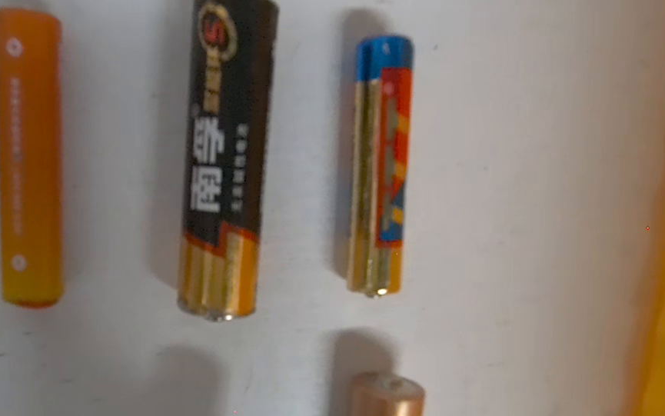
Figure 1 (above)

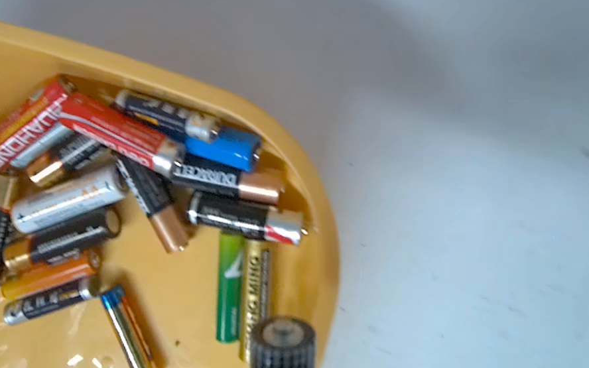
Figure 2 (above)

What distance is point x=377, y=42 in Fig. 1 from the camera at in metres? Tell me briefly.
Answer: It's about 0.095 m away.
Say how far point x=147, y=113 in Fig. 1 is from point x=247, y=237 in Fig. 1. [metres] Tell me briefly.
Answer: Somewhere around 0.028 m.
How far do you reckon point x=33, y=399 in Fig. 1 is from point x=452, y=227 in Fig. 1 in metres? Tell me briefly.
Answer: approx 0.087 m
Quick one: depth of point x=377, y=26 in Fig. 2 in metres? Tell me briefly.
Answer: Approximately 0.184 m.
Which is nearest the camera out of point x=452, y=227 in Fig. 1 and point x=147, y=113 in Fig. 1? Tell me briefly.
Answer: It's point x=147, y=113 in Fig. 1.
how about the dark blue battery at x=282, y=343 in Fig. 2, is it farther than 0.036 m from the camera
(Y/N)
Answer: Y
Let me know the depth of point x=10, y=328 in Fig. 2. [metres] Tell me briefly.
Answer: 0.204 m from the camera.
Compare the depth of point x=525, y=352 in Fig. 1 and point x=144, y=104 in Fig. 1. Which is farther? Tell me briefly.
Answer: It's point x=525, y=352 in Fig. 1.
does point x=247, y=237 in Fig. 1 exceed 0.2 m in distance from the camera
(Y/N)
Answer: N
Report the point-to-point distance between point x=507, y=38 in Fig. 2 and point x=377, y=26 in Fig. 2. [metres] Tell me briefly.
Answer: I get 0.052 m.
